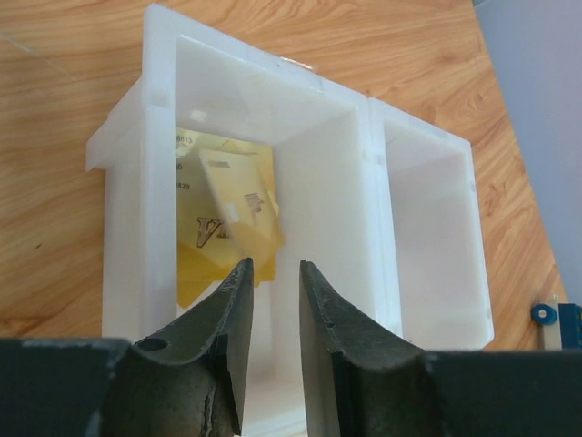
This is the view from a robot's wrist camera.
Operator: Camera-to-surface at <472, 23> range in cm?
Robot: 55.6 cm
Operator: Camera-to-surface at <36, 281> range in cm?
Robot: 16.4 cm
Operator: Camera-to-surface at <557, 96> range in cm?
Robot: 58.8 cm
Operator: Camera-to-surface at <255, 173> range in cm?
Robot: 23.0 cm
